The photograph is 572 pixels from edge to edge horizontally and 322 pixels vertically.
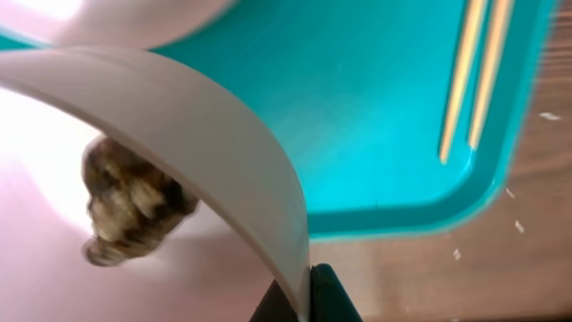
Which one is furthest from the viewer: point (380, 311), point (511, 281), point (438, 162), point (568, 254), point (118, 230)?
point (380, 311)

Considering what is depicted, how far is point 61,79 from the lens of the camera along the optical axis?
0.233 ft

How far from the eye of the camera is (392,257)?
28.6 centimetres

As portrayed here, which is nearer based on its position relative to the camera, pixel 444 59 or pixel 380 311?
pixel 444 59

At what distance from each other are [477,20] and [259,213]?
6.06 inches

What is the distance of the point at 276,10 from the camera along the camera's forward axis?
173mm

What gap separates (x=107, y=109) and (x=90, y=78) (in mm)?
13

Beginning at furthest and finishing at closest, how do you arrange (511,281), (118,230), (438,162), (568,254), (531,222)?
(511,281) > (568,254) > (531,222) > (438,162) > (118,230)

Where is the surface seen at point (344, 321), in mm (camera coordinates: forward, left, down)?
(63, -10, 28)

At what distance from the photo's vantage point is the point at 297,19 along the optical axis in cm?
17.5

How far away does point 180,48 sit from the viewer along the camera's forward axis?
0.19 metres

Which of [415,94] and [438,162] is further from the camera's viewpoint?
[438,162]

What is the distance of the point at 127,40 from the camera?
0.596ft

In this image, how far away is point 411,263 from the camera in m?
0.29

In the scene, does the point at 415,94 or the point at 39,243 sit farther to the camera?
the point at 415,94

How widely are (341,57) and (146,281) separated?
0.450 feet

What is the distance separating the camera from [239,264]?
13.3cm

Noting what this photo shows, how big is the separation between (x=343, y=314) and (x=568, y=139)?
0.733ft

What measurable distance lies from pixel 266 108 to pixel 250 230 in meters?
0.14

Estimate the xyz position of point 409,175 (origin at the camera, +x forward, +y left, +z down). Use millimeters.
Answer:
(231, -81, 10)

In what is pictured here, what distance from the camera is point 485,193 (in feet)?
0.72

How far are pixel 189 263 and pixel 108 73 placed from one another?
8.7cm

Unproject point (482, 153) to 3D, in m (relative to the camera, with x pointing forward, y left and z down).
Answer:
(0.212, -0.120, -0.004)
